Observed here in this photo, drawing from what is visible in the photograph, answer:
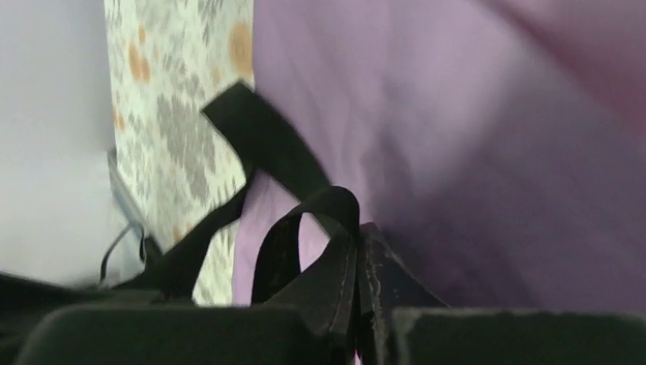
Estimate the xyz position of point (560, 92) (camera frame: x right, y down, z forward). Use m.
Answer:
(0.070, -0.027, 0.125)

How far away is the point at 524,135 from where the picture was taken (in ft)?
0.436

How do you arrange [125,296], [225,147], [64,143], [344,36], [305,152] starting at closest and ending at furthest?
[125,296]
[344,36]
[305,152]
[225,147]
[64,143]

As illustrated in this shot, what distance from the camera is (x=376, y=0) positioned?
157mm

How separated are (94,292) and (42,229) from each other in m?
0.749

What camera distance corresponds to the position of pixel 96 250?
2.876ft

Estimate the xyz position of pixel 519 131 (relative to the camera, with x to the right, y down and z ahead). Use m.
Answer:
(0.061, -0.016, 0.134)

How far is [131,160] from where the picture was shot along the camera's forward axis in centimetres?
66.2

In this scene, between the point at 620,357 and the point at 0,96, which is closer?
the point at 620,357

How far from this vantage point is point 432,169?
0.154 meters

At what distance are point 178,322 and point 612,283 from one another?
5.47 inches

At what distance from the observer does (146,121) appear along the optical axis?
1.830 feet

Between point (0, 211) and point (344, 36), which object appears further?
point (0, 211)

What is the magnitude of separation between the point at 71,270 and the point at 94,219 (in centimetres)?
11.4

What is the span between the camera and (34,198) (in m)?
0.752

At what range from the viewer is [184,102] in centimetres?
44.3

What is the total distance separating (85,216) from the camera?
82.4 centimetres

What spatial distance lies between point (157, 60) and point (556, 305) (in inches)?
17.79

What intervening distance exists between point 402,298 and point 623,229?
8.6 cm

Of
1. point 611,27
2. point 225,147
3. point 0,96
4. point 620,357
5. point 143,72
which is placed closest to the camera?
point 620,357

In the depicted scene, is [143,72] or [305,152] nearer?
[305,152]

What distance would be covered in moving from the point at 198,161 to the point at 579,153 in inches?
14.79

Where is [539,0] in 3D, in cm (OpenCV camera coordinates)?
(6.5, -5.5, 12.7)
